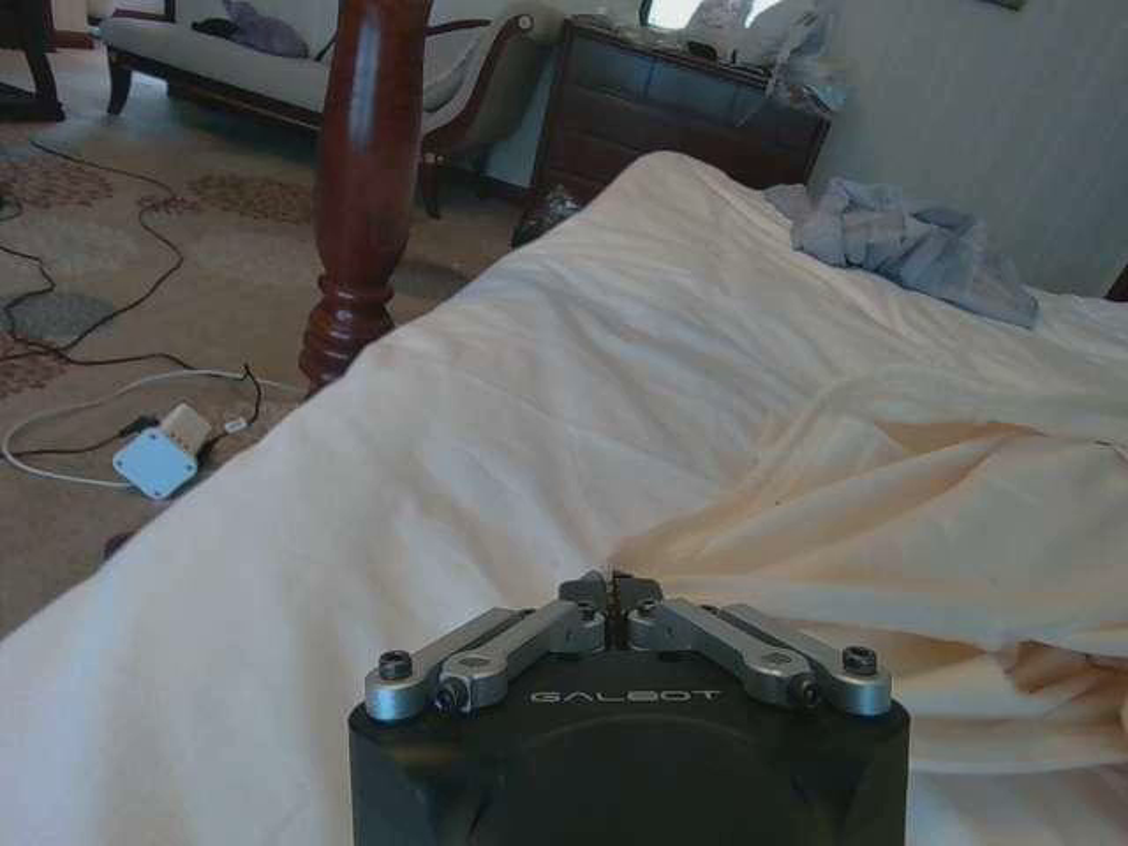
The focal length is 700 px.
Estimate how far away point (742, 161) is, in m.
2.887
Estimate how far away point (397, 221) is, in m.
0.691
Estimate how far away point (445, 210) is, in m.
3.133
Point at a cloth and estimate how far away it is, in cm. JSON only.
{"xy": [926, 247], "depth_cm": 104.9}
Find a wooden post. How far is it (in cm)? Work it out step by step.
Location: (374, 101)
Endpoints: (317, 190), (412, 199)
Apparent size = sqrt((412 - 317)^2 + (199 - 190)^2) = 95 px
True size ≈ 9.0 cm
Depth = focal length * true size / apparent size = 700 * 9.0 / 95 = 66.3 cm
